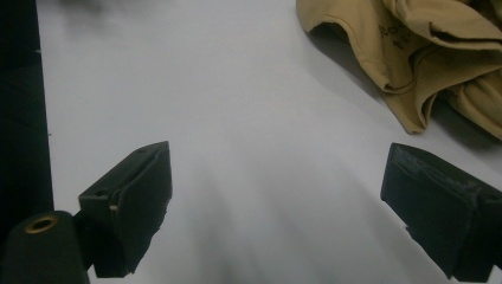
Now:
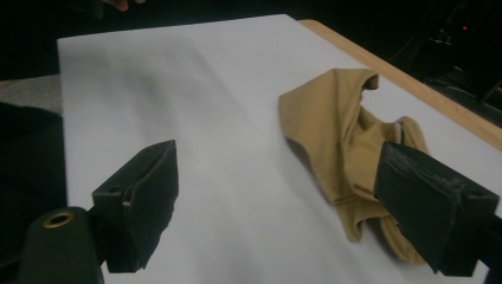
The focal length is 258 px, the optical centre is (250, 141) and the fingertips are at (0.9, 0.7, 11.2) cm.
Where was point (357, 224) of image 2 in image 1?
[421, 106]
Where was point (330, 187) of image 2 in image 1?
[378, 71]
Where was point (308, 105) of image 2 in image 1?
out of view
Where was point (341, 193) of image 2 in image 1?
[391, 81]
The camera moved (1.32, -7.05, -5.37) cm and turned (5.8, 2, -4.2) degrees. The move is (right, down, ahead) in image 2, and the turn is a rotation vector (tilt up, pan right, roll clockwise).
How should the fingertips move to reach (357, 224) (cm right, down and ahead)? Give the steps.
In image 1: (421, 106)
Lens distortion: small
Without the rotation = (421, 106) rotated by (-5.8, -2, 4.2) degrees = (408, 145)
Disparity in y = 145 - 224 = -79 px
Pixels from centre = 145 - 141 = 4 px
Depth = (focal length * move down - pixels from centre * move ahead) / disparity = (258 * (-7.05) - 4 * (-5.37)) / (-79) = (-1818.9 - (-21.48)) / (-79) = -1797.42 / (-79) = 22.8 cm
Right of the camera = (x - centre x) * depth / focal length = (357 - 250) * 22.8 / 258 = 9.5 cm
Down from the camera = (y - centre y) * depth / focal length = (224 - 141) * 22.8 / 258 = 7.3 cm
Offset = (right, down, depth) - fingertips = (9.5, 7.3, 22.8) - (0.9, 0.7, 11.2) = (8.6, 6.6, 11.6) cm
Is that point where the fingertips would close? no
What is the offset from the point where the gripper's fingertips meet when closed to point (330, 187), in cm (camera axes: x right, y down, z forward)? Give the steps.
In image 1: (378, 71)
Lens distortion: small
Without the rotation = (378, 71) rotated by (-5.8, -2, 4.2) degrees = (368, 108)
Disparity in y = 108 - 187 = -79 px
Pixels from centre = 108 - 141 = -33 px
Depth = (focal length * move down - pixels from centre * move ahead) / disparity = (258 * (-7.05) - (-33) * (-5.37)) / (-79) = (-1818.9 - 177.21) / (-79) = -1996.11 / (-79) = 25.3 cm
Right of the camera = (x - centre x) * depth / focal length = (330 - 250) * 25.3 / 258 = 7.8 cm
Down from the camera = (y - centre y) * depth / focal length = (187 - 141) * 25.3 / 258 = 4.5 cm
Offset = (right, down, depth) - fingertips = (7.8, 4.5, 25.3) - (0.9, 0.7, 11.2) = (6.9, 3.8, 14.1) cm
Is that point where the fingertips would close? no
